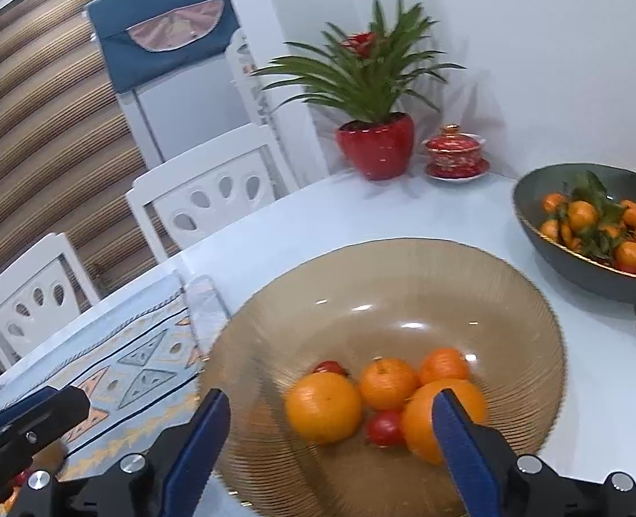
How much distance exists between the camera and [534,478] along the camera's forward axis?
0.057m

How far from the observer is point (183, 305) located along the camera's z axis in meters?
0.456

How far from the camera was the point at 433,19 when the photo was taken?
50.7 cm

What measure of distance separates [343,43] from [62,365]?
734 mm

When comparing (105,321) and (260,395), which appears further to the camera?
(105,321)

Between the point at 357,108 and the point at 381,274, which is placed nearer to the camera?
the point at 381,274

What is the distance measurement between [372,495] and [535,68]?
574mm

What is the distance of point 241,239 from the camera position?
623mm

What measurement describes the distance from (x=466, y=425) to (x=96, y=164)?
1.953 m

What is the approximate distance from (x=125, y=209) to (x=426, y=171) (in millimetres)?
1645

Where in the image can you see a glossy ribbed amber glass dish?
(516, 294)

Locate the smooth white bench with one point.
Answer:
(630, 385)

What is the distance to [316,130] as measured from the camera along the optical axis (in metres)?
0.733

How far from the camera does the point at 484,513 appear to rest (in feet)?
0.187

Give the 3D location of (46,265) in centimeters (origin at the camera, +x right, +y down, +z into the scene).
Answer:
(-66.8, -1.0, 67.3)

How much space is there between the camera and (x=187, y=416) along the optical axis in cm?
29.2

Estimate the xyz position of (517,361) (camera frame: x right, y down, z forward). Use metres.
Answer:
(0.147, 0.072, 0.220)

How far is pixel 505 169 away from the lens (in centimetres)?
55.5

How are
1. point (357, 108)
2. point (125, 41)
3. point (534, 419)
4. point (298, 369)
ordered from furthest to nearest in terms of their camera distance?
1. point (125, 41)
2. point (357, 108)
3. point (298, 369)
4. point (534, 419)
